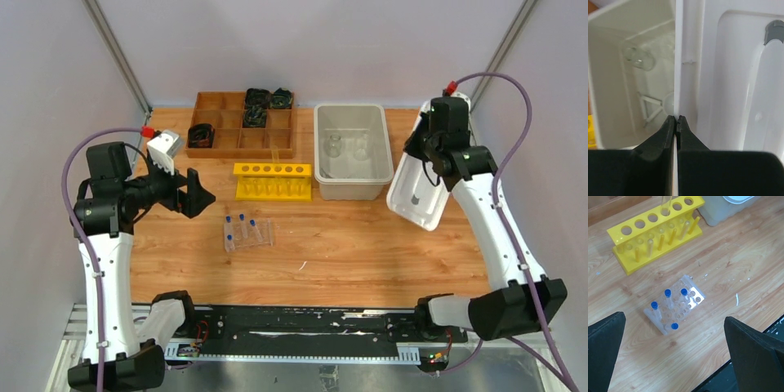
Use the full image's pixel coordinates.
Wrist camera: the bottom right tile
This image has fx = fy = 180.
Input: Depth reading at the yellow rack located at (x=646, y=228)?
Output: 37 cm.
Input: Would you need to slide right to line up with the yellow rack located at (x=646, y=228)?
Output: No.
